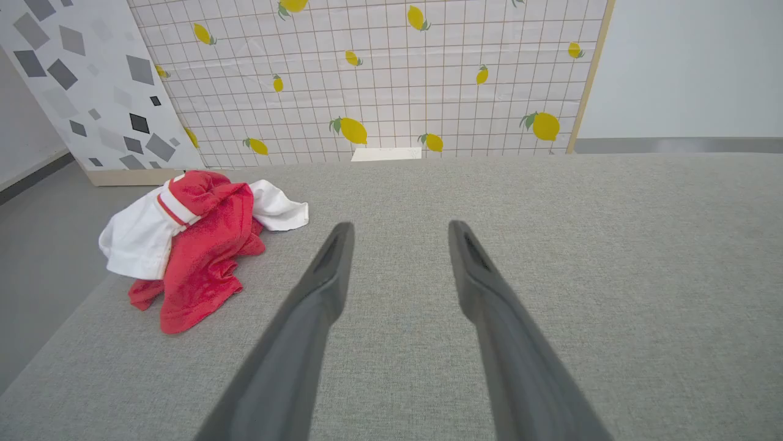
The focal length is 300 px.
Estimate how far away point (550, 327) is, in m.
0.21
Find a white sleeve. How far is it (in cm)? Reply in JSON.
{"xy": [281, 213], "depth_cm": 32.4}
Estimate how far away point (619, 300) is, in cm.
22.8
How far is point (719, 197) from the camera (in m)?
0.32
